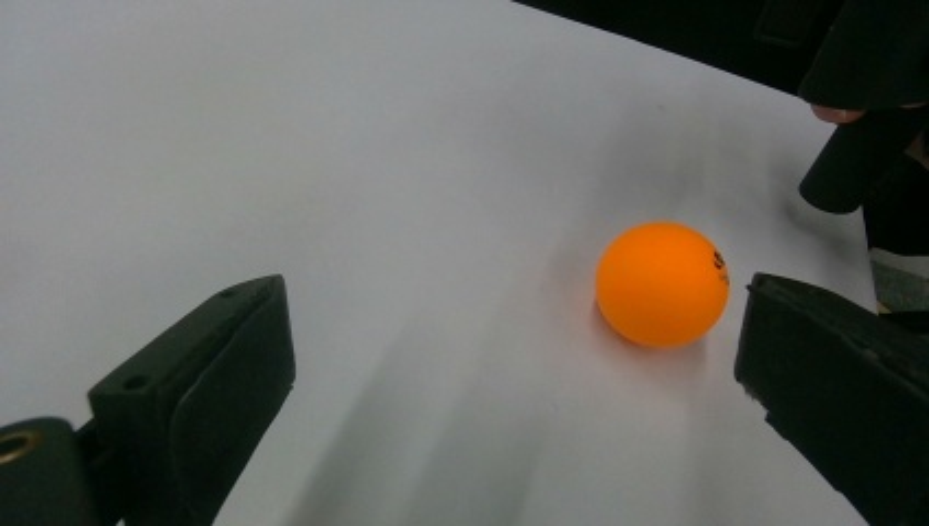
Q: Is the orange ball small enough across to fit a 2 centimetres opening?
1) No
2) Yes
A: 1
